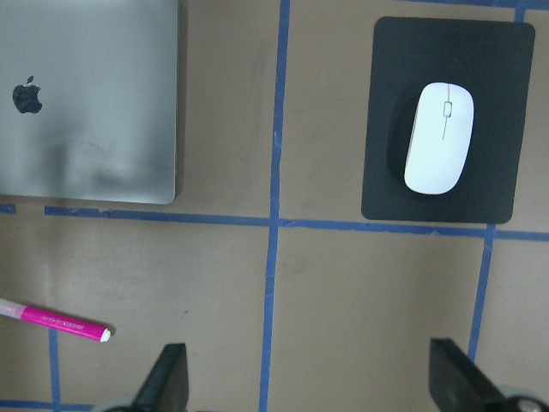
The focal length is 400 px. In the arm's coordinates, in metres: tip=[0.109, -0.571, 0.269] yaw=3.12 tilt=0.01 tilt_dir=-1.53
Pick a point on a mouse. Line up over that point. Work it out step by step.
Mouse: at (444, 112)
Where the gripper would land: (288, 233)
Error right in the image ≈ 0.156 m
Error up in the image ≈ 0.123 m
Image right, in the arm's axes = (cos(yaw), sin(yaw)) = (cos(3.12), sin(3.12)) = (-1.000, 0.022)
Image up, in the arm's axes = (-sin(yaw), cos(yaw)) = (-0.022, -1.000)
Move = error right × image right + error up × image up = 0.156 × (-1.000, 0.022) + 0.123 × (-0.022, -1.000) = (-0.159, -0.120) m
Target = tip + move = (0.109, -0.571) + (-0.159, -0.120) = (-0.050, -0.691) m
Length of the move = √((-0.159)² + (-0.120)²) = 0.199 m
Lined up before moving (within 0.02 m)? 0.199 ≥ 0.02, so no
